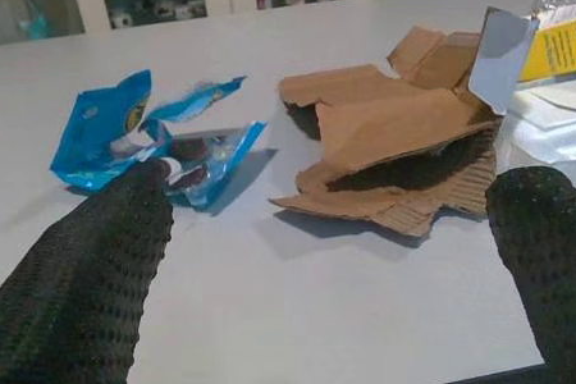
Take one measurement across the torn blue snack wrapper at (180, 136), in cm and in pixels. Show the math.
Actual size ≈ 10.8 cm
Edges: (70, 119), (251, 147)
Size in pixels = √((251 - 70)² + (147 - 119)²) = 183 px
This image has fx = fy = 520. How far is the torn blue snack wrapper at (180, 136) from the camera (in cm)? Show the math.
Distance from the camera = focal length · actual size / size in pixels = 520 · 10.8 / 183 = 30.7 cm
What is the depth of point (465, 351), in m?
0.195
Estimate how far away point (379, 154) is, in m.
0.273
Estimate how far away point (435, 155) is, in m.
0.297
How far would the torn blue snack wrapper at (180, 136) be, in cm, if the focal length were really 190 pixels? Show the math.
Distance from the camera = focal length · actual size / size in pixels = 190 · 10.8 / 183 = 11.2 cm
